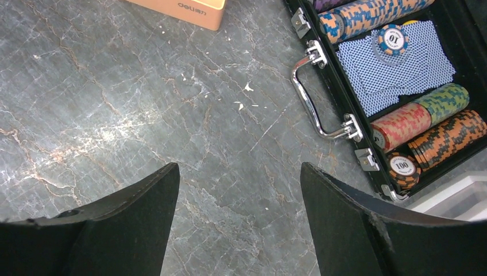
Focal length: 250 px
* **the organizer near 459,20 horizontal side vs hand:** Right
* **the organizer near 459,20 distance from viewpoint:** 33 cm
